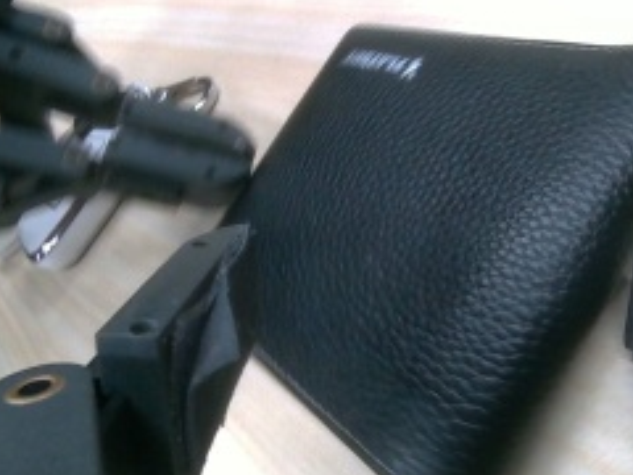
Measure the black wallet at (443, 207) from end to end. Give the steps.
Physical size ≈ 9.9 cm
Edge pixels: (324, 419), (537, 42)
Apparent size = √((537 − 324)² + (419 − 42)²) = 433 px
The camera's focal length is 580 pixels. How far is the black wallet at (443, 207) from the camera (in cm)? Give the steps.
Distance from the camera = focal length × physical size ÷ apparent size = 580 × 9.9 ÷ 433 = 13.3 cm
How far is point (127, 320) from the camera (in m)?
0.067
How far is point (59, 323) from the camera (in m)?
0.217
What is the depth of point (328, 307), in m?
0.132
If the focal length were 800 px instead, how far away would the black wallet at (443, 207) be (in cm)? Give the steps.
Distance from the camera = focal length × physical size ÷ apparent size = 800 × 9.9 ÷ 433 = 18.3 cm
